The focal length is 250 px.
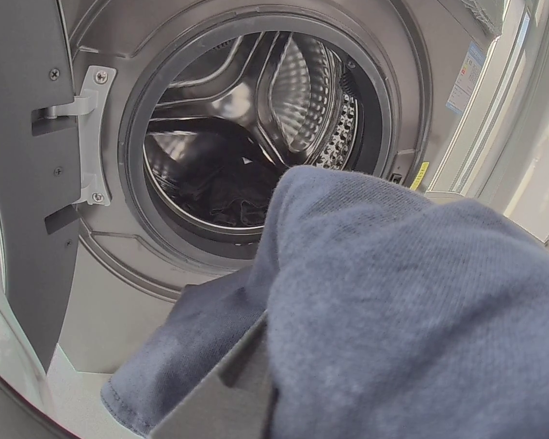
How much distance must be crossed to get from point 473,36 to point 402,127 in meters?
0.186

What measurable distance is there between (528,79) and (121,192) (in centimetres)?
249.0

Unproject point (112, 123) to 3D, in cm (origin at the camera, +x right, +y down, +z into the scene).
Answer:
(-14.4, -7.5, 19.3)

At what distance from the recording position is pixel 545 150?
1.260 meters

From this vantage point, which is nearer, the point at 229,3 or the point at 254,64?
the point at 229,3

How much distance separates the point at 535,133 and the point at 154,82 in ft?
8.253

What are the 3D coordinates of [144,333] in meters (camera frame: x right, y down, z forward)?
(-0.202, 0.180, 0.369)

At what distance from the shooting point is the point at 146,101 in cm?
18.8

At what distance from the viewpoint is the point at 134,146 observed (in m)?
0.209

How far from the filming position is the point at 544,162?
1.288 meters

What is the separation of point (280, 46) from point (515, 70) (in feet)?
6.811

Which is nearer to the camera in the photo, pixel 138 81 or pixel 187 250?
pixel 138 81

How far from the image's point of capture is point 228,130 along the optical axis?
20.09 inches

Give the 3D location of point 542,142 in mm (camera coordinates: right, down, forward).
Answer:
(2156, -514, 1256)

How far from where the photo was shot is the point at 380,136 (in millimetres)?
294

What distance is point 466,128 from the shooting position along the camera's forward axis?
1442 millimetres

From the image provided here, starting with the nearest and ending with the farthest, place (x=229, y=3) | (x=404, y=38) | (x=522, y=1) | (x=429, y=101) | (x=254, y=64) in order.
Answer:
(x=229, y=3) → (x=404, y=38) → (x=429, y=101) → (x=254, y=64) → (x=522, y=1)

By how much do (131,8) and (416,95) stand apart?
33.2 centimetres

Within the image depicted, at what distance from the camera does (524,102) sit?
1.223 m

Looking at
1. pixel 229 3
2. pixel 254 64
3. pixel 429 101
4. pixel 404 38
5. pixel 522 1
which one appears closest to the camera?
pixel 229 3

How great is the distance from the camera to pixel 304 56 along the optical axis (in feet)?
1.522

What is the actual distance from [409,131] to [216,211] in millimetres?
321
